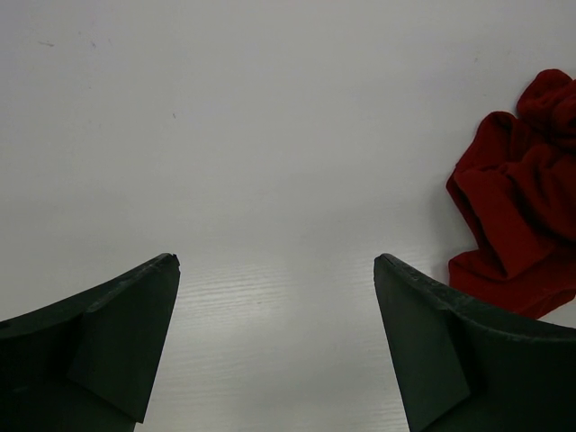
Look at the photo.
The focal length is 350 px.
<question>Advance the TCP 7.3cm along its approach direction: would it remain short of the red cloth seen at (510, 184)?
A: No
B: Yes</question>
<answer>B</answer>
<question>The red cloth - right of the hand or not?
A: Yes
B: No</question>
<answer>A</answer>
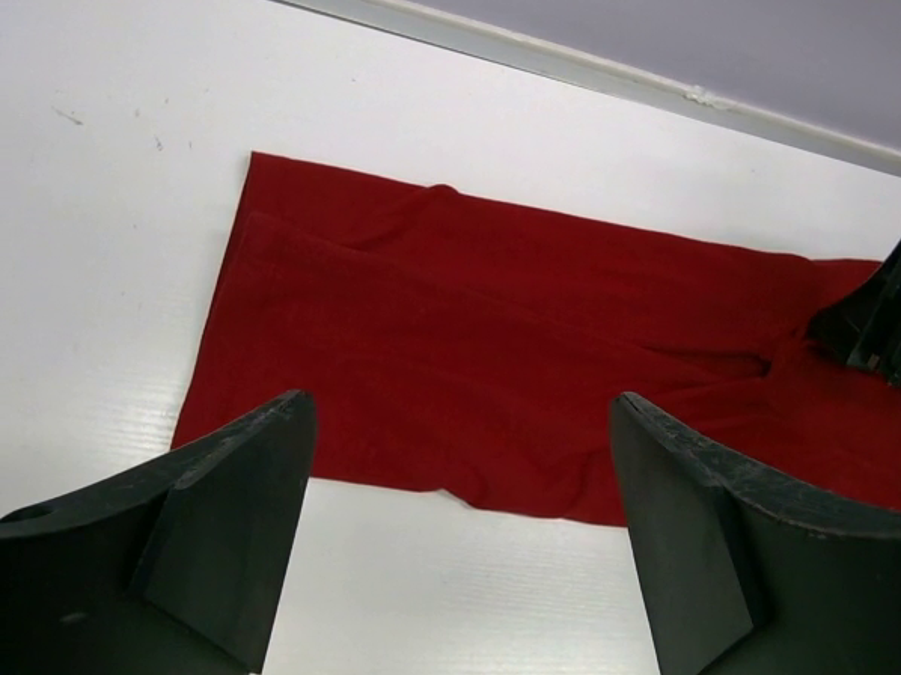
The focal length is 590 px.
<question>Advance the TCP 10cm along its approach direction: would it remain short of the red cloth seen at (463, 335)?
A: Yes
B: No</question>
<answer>A</answer>
